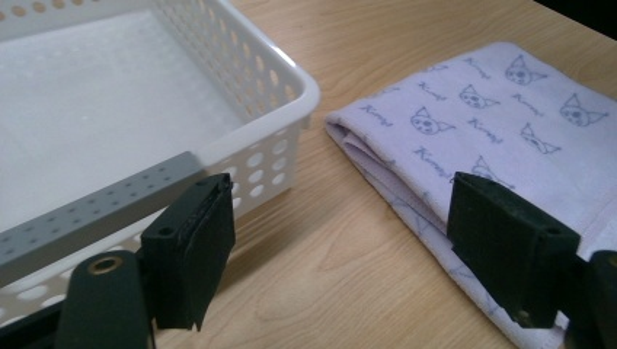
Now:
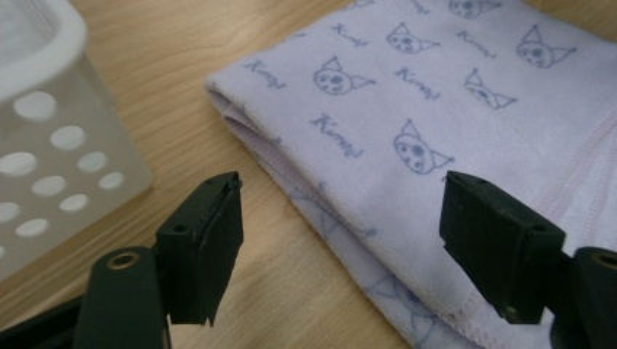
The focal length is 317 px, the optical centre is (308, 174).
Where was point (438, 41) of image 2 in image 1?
[499, 100]
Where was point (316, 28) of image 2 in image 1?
[407, 84]
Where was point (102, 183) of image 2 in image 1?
[274, 180]
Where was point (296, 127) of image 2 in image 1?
[404, 154]
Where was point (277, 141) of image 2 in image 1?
[392, 163]
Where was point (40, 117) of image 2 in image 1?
[279, 132]
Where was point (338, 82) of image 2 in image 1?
[428, 125]
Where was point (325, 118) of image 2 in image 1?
[422, 150]
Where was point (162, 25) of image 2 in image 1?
hidden
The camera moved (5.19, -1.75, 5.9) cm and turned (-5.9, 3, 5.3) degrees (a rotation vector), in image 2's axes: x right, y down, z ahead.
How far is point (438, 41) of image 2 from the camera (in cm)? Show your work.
In image 1: (499, 100)
Lens distortion: small
Corrected for the turn = (499, 100) rotated by (5.9, -3, -5.3) degrees = (474, 51)
Shift in x = 474 - 438 = 36 px
Pixels from centre = 474 - 308 = 166 px
Depth = (focal length * move right - pixels from centre * move ahead) / shift = (317 * 5.19 - 166 * 5.9) / 36 = (1645.23 - 979.4) / 36 = 665.83 / 36 = 18.5 cm
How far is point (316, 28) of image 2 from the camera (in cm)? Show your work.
In image 1: (407, 84)
Lens distortion: small
Corrected for the turn = (407, 84) rotated by (5.9, -3, -5.3) degrees = (382, 41)
Shift in x = 382 - 316 = 66 px
Pixels from centre = 382 - 308 = 74 px
Depth = (focal length * move right - pixels from centre * move ahead) / shift = (317 * 5.19 - 74 * 5.9) / 66 = (1645.23 - 436.6) / 66 = 1208.63 / 66 = 18.3 cm
